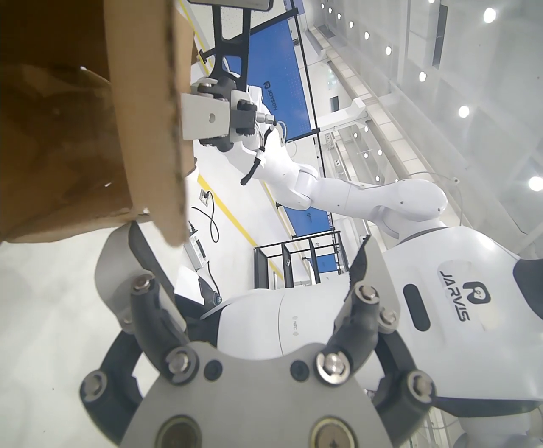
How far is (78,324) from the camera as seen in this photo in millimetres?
256

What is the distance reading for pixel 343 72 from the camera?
515.6 cm

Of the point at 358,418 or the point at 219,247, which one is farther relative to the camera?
the point at 219,247

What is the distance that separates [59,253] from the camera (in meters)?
0.252

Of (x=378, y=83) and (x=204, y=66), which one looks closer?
(x=204, y=66)

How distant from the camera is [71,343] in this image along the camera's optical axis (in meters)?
0.242

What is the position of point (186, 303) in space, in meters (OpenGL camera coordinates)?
(-0.288, -0.300, -0.794)

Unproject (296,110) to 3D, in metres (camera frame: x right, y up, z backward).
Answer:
(0.512, 1.631, -2.787)

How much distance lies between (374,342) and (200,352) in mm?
55

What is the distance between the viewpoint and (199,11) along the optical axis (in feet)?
6.790

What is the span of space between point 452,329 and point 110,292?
375 mm

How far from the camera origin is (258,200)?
10.875 feet

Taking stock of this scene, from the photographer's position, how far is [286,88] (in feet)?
8.454

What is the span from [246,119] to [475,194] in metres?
4.939

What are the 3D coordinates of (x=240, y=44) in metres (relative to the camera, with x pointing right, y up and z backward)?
(-0.018, 0.172, -0.183)

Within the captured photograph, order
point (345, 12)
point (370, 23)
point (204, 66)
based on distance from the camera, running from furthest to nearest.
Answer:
point (345, 12), point (370, 23), point (204, 66)

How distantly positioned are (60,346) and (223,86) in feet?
1.117

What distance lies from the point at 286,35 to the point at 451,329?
2961mm

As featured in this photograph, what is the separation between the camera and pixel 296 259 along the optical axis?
3.522 m

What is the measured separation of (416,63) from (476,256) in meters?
5.270

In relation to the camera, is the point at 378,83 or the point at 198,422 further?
the point at 378,83

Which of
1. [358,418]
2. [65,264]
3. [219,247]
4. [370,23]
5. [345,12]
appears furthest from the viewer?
[345,12]

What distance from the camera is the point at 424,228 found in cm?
40.9
